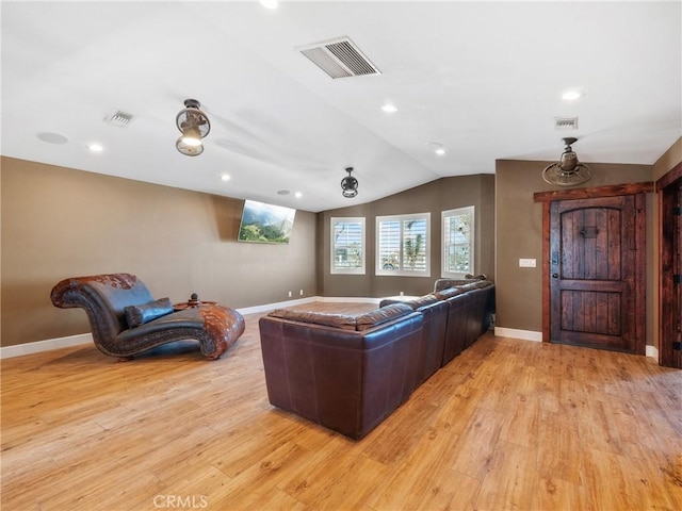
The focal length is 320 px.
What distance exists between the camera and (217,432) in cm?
229

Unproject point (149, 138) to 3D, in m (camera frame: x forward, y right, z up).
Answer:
(3.99, -2.37, 1.45)

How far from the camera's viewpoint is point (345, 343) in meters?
2.14

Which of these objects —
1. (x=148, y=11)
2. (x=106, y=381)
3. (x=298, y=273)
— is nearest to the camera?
(x=148, y=11)

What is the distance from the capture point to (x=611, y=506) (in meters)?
1.61

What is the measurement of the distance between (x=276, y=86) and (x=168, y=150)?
6.93ft

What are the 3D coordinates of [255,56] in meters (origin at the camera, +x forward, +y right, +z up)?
(2.68, -0.71, 1.65)

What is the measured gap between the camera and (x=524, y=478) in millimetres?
1819

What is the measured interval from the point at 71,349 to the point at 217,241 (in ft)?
9.18

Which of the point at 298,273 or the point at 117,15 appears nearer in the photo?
the point at 117,15

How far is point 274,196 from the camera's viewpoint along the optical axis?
22.2ft

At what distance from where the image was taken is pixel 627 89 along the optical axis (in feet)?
8.20

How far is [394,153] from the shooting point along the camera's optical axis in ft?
17.6

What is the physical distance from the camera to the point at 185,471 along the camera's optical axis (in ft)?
6.17

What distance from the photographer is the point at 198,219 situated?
5992 mm

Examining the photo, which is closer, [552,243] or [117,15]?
[117,15]

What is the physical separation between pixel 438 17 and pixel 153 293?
17.8 feet

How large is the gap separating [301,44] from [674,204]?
4.40 meters

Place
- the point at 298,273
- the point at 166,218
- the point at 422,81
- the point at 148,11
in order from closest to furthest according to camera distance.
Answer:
the point at 148,11, the point at 422,81, the point at 166,218, the point at 298,273

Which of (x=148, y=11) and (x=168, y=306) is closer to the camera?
(x=148, y=11)

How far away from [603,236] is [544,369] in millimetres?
2071

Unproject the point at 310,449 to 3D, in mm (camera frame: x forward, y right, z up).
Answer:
(2090, -197, -1261)

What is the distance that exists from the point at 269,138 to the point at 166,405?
326 cm
